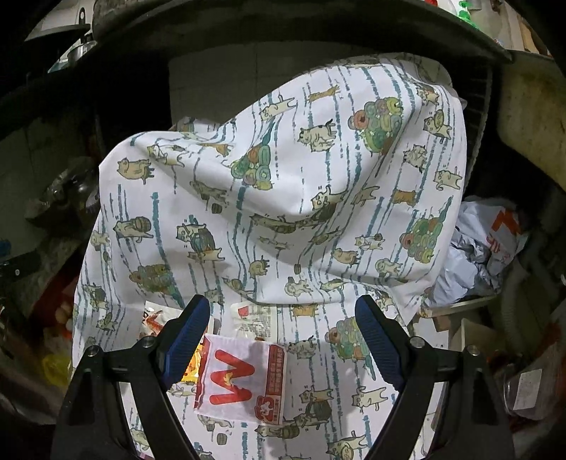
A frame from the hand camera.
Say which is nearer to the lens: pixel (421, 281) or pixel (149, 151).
Pixel (149, 151).
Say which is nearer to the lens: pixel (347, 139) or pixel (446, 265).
Pixel (347, 139).
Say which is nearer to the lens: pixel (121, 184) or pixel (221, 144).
Pixel (121, 184).
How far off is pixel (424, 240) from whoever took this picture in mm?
282 mm.
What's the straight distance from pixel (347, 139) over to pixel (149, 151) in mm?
206 mm.
